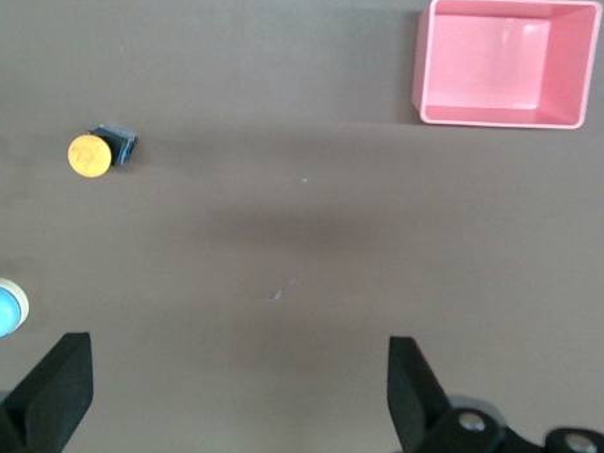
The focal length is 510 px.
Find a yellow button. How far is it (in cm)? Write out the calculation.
Position in the image: (90, 156)
Endpoints: (68, 156), (111, 156)
Apparent span = 111 - 68 = 43 px
Real span ≈ 3.9 cm
Depth = focal length × real span / apparent span = 510 × 3.9 / 43 = 46.3 cm
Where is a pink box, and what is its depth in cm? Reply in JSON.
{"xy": [500, 62], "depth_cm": 50.2}
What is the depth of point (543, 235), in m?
0.54
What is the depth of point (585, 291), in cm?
55.4
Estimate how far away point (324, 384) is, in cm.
58.7
